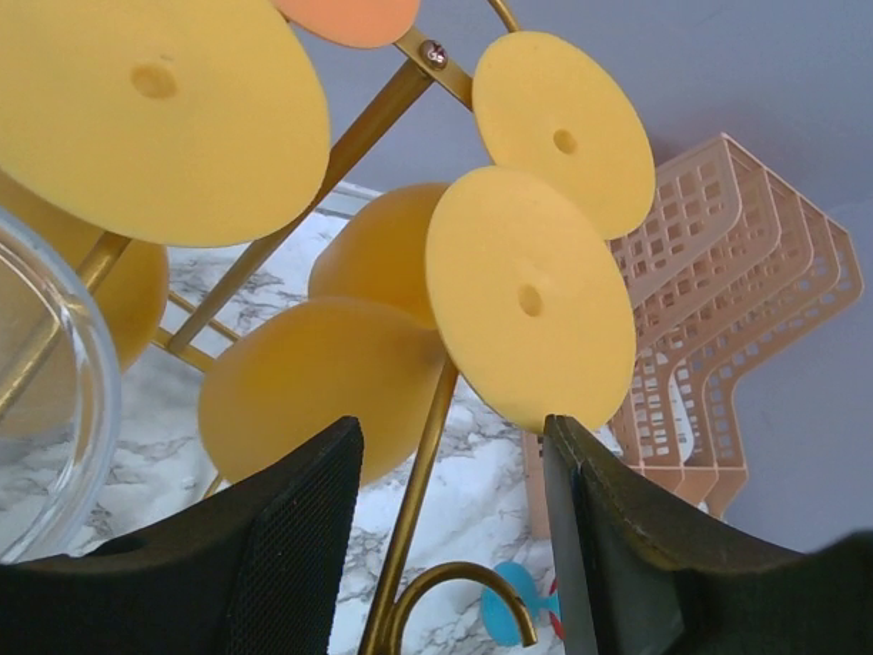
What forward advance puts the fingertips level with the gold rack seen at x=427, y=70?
4 in or so.
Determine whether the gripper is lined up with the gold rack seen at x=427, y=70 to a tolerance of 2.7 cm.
no
